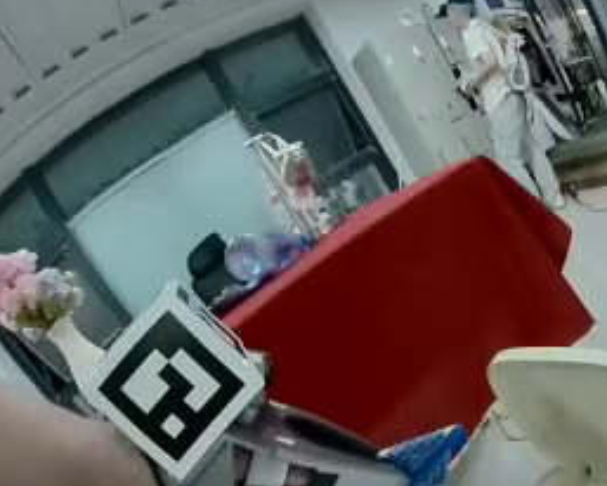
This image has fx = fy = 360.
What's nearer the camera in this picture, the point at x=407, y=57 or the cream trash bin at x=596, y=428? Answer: the cream trash bin at x=596, y=428
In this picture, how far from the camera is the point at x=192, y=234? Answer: 11 ft
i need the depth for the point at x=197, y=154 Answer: 11 ft
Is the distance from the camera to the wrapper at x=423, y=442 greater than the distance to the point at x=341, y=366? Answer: no
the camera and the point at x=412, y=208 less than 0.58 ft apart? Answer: no
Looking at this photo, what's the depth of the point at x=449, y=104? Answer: 10 ft
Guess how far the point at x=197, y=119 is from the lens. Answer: 11 ft
